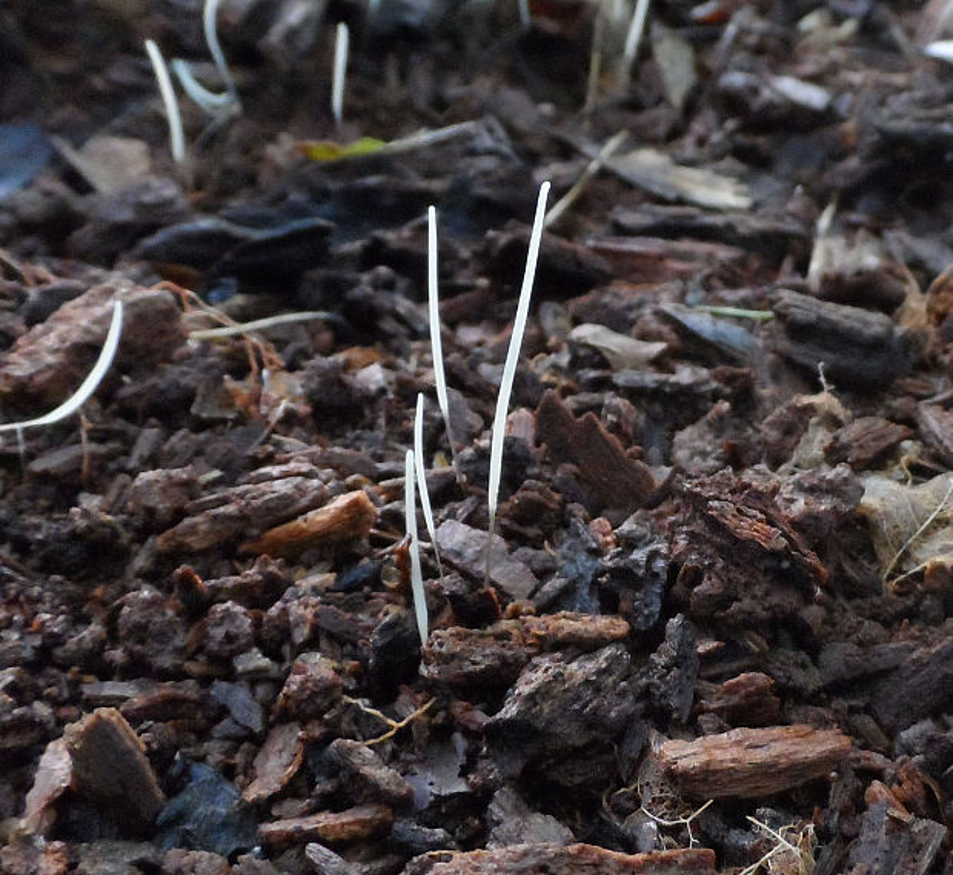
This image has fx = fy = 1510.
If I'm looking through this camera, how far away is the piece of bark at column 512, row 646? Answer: 6.5 in
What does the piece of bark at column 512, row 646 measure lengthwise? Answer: 0.9 in
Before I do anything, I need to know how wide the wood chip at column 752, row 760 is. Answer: 0.3 in
